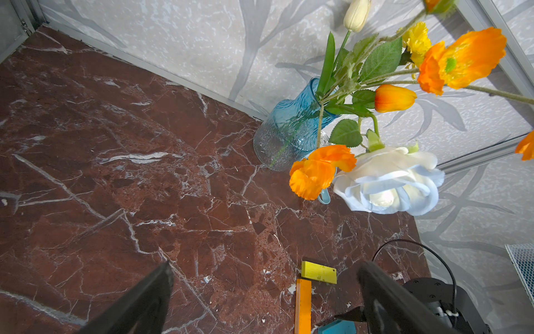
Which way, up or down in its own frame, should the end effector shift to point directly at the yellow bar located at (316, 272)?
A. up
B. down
B
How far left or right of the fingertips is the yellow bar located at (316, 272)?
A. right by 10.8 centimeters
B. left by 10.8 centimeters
A
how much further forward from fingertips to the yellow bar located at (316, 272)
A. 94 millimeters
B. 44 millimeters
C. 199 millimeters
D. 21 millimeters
C
